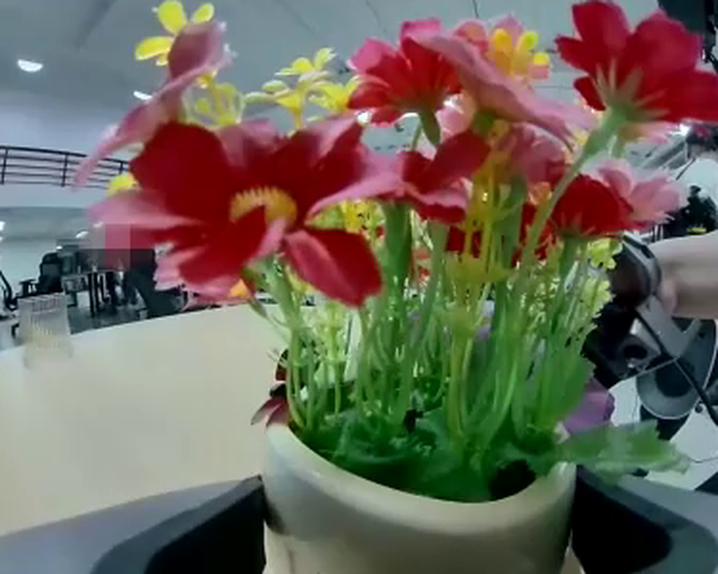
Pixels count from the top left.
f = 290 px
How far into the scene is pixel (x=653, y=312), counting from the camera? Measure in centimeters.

14.5 cm

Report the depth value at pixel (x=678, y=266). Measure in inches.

6.3 in

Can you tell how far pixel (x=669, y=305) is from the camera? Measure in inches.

6.3 in

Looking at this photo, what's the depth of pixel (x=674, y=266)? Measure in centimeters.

16.1 cm

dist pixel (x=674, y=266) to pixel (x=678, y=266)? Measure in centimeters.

0.6 cm

